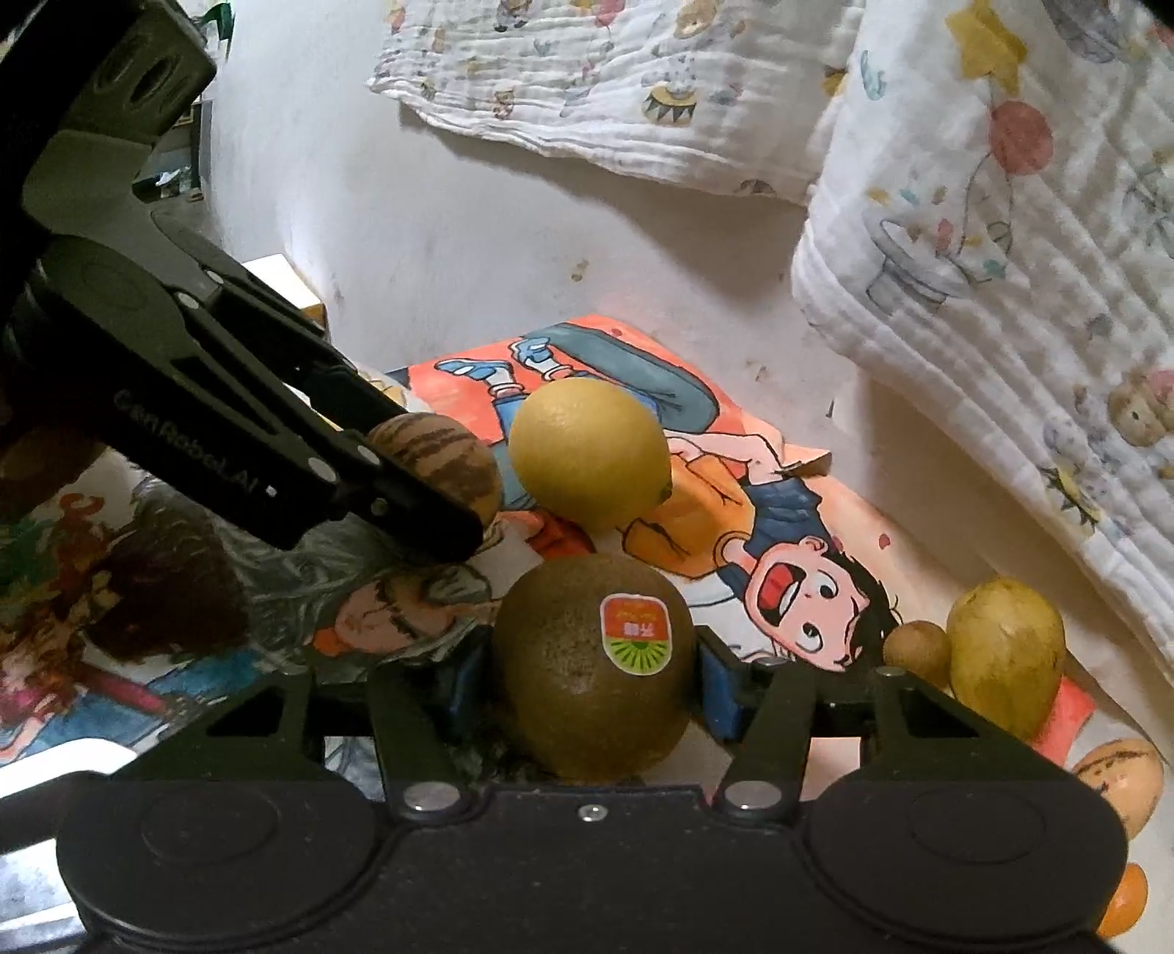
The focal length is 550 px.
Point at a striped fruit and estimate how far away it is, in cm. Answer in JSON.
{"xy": [434, 448], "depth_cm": 16.2}
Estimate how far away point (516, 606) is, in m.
0.125
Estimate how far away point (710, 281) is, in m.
0.280
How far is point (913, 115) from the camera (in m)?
0.111
